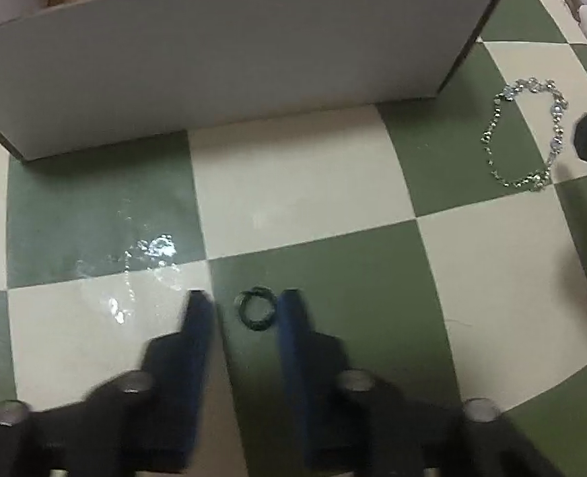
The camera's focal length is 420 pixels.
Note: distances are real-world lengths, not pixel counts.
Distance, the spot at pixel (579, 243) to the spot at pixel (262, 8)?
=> 16.3 cm
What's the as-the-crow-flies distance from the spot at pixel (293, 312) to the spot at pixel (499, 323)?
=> 8.4 cm
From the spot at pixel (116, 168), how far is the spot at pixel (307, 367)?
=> 10.0 cm
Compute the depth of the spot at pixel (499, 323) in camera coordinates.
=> 14.1 cm
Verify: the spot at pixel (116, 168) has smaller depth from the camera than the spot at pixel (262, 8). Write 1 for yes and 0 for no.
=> 0
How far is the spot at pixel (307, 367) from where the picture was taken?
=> 9.2 cm
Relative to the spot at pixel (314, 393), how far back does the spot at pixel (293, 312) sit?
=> 2.8 cm
